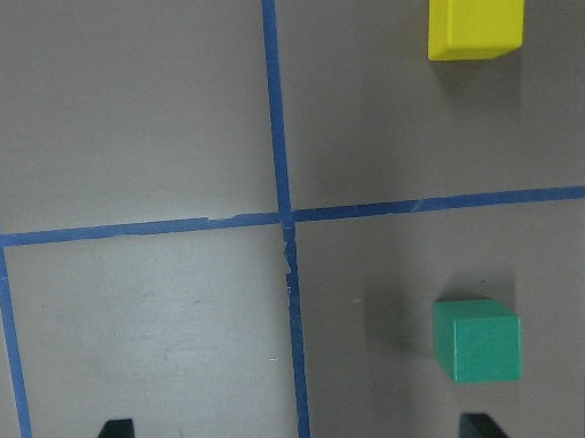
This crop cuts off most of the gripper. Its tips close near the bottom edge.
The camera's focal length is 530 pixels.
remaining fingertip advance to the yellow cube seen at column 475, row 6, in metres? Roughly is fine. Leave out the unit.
0.21
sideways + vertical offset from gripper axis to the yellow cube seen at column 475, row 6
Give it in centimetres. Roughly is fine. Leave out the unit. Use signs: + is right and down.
+13, -19
